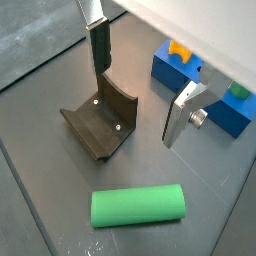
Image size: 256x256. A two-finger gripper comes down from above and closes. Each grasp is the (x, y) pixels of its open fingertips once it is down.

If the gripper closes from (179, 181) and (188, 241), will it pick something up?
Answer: No

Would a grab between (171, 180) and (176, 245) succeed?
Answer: No

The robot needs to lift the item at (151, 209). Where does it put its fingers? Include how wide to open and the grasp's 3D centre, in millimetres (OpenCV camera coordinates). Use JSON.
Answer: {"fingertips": [[135, 183], [139, 233]], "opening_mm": 63, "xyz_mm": [21, 102, 267]}

